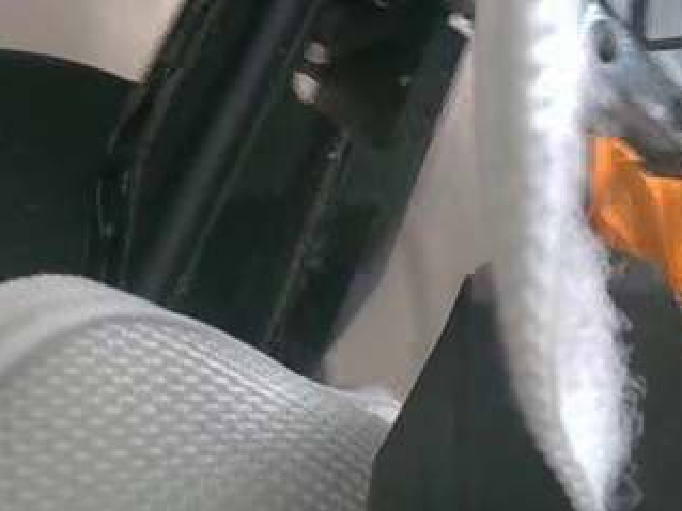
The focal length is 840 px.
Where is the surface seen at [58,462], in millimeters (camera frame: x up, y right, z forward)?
(-17, -22, 72)

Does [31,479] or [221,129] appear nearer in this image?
[31,479]

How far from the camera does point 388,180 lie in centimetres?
11.5

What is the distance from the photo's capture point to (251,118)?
102 millimetres

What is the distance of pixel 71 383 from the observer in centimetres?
7.4

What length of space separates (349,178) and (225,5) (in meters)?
0.026

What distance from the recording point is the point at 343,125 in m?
0.112

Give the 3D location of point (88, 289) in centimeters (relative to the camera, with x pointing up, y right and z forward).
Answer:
(-0.3, -2.2, 8.1)

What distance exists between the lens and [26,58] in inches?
4.71

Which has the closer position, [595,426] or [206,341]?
[595,426]

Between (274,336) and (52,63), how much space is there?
0.164ft

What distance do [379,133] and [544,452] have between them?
0.062m

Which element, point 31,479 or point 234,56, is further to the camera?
point 234,56

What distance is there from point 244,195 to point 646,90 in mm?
53

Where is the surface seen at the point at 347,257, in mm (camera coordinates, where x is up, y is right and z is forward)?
(0, 1, 113)

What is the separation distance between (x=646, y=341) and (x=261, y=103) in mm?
56

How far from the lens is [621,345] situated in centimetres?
6.5

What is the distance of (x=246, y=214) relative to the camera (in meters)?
0.104

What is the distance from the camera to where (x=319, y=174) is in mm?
110

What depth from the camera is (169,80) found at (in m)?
0.104
